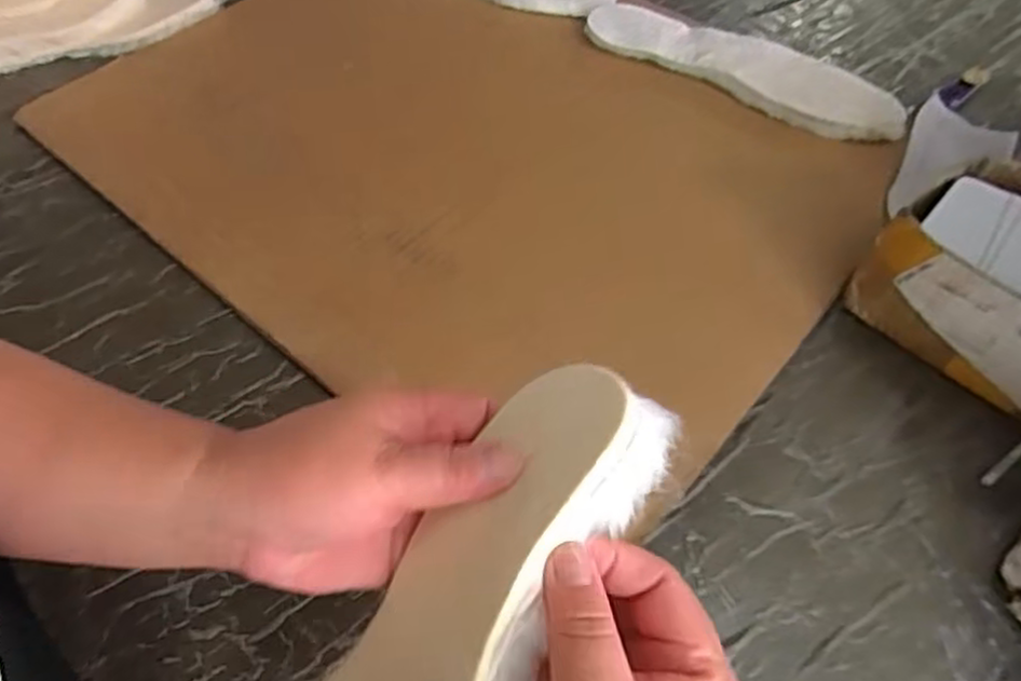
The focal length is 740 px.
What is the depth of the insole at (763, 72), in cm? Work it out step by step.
Endpoints: (590, 12), (906, 130)
True span ≈ 30.5 cm
Span in pixels = √((906 − 590)² + (130 − 12)²) = 337 px
Distance from the camera = focal length × true span / span in pixels = 740 × 30.5 / 337 = 67.0 cm
